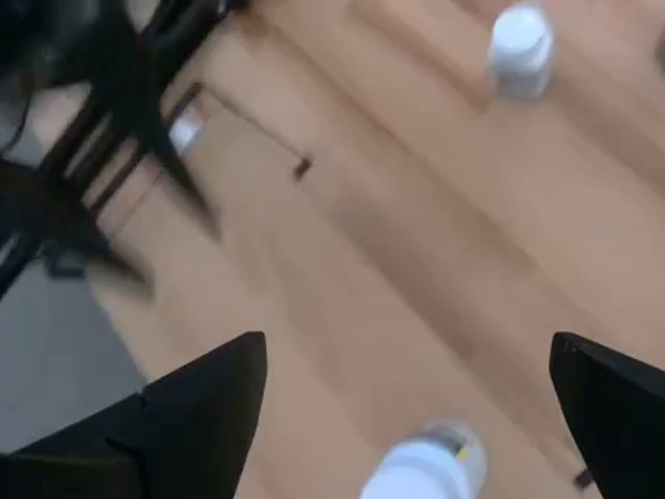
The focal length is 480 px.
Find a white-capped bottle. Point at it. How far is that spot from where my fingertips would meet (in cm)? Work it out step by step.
Where the fingertips would meet: pixel (415, 349), depth: about 10.9 cm
White-capped bottle: pixel (524, 36), depth: about 36.9 cm
Forward = object depth - fingertip depth = 36.9 - 10.9 = 26.0 cm
Right of the fingertips: about 11.1 cm
Down from the fingertips: about -19.9 cm
Total distance = sqrt(forward^2 + right^2 + down^2) = sqrt(26.0^2 + 11.1^2 + (-19.9)^2) = 34.6 cm
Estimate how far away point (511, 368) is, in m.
0.425
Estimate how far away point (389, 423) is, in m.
0.307
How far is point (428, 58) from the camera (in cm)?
48.6
